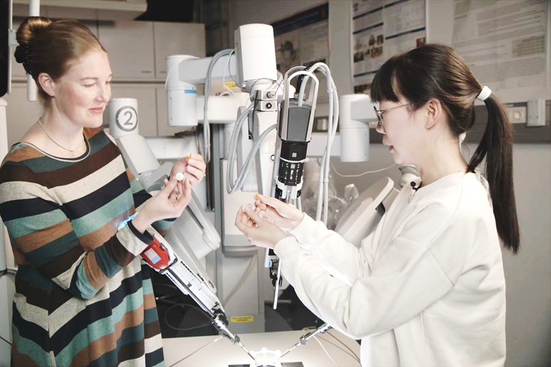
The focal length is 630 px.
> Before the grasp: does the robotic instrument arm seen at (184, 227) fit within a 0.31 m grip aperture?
Yep.
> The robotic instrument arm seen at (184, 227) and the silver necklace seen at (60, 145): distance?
0.39 m.
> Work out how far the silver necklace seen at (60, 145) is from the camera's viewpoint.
1.37 m.
